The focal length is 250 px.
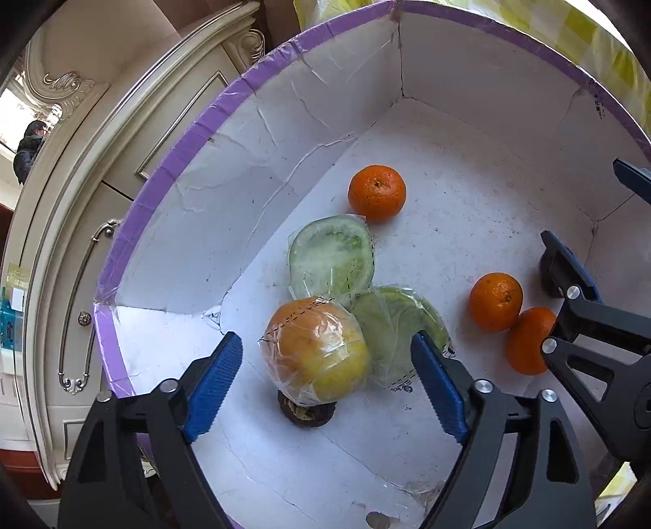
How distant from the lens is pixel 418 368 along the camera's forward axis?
0.100 metres

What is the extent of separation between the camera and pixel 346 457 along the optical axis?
14.9 cm

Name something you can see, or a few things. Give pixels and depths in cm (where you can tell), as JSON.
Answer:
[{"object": "cream cabinet", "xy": [81, 228]}, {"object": "dark brown round fruit", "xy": [307, 411], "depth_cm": 14.2}, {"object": "plastic-wrapped orange-yellow fruit", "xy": [317, 350], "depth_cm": 11.7}]

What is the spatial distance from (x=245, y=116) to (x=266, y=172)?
0.047 m

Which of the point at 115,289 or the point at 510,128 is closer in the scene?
the point at 115,289

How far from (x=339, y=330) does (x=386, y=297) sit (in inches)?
1.16

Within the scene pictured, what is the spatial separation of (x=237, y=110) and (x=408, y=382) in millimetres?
186

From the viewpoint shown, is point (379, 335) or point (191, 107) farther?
point (191, 107)

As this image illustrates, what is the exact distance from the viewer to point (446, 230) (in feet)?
0.563

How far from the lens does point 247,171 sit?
0.148 metres

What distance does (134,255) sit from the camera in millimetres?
109

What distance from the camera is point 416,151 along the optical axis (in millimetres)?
191

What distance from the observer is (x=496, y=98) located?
0.138m

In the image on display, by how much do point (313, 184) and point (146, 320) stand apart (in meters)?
0.165

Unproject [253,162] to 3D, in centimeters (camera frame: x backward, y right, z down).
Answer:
(-14.8, -4.8, -7.0)

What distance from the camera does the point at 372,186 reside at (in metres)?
0.160

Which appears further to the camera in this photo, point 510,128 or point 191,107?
point 191,107

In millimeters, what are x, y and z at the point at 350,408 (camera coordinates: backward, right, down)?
(-160, 16, 99)
